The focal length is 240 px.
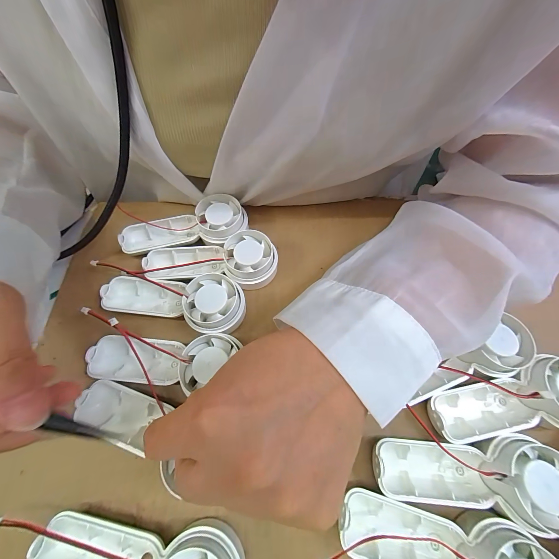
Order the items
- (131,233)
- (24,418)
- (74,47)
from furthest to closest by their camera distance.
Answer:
(131,233)
(74,47)
(24,418)

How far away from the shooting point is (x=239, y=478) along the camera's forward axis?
93 millimetres

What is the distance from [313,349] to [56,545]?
177 mm

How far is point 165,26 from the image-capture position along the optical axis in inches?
4.92

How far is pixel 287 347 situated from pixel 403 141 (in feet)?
0.488

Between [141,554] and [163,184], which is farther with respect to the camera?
[163,184]

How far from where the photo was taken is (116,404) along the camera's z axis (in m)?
0.172

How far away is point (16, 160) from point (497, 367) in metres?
0.378

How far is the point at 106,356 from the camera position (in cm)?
18.1

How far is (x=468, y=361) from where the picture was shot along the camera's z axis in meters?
0.175

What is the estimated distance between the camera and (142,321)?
200 mm

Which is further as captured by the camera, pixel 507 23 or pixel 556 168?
pixel 556 168

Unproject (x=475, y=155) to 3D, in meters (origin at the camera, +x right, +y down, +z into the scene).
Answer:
(0.145, -0.092, 0.181)

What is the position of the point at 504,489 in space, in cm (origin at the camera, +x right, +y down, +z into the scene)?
(12.8, 11.9, 13.9)

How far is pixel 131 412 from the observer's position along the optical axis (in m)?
0.173

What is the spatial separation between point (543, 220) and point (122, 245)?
1.014 ft

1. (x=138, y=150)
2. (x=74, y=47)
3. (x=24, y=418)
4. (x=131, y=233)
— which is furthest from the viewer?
(x=131, y=233)

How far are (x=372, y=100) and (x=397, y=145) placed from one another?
3.7 centimetres

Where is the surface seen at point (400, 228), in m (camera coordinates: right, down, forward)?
(0.092, -0.039, 0.185)

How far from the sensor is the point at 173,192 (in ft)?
0.849

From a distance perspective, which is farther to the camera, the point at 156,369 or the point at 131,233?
the point at 131,233

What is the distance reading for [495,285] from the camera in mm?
136

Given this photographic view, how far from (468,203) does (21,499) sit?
1.184 ft
